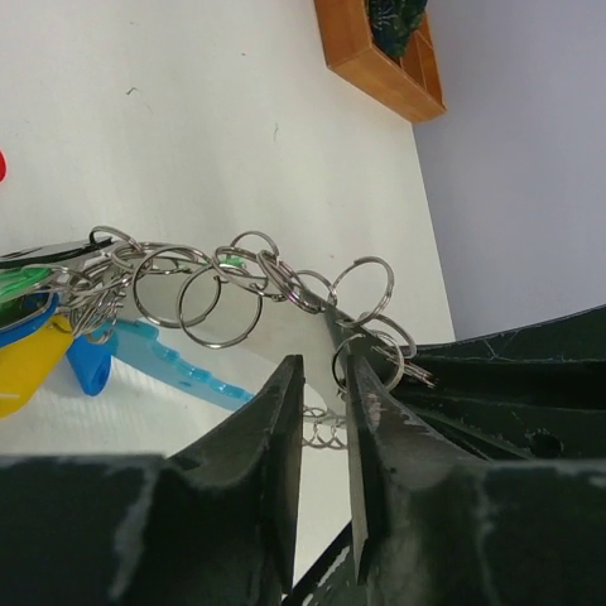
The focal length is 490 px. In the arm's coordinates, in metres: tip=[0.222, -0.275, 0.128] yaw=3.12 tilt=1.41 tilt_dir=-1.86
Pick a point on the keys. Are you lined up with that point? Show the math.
Keys: pixel (8, 369)
Where the gripper would land if lowered vertically: (79, 404)
Offset right in the picture ≈ -0.038 m
Offset up in the picture ≈ 0.005 m
Picture right, in the arm's axes = (cos(yaw), sin(yaw)) = (cos(3.12), sin(3.12)) = (-1.000, 0.022)
Picture up, in the arm's axes = (-sin(yaw), cos(yaw)) = (-0.022, -1.000)
Move = offset right × picture right + offset up × picture up = -0.038 × (-1.000, 0.022) + 0.005 × (-0.022, -1.000) = (0.038, -0.006) m
Target = tip + move = (0.222, -0.275) + (0.038, -0.006) = (0.260, -0.281) m
Distance to move = √(0.038² + (-0.006)²) = 0.038 m
Lined up (within 0.02 m)? 0.038 ≥ 0.02, so no
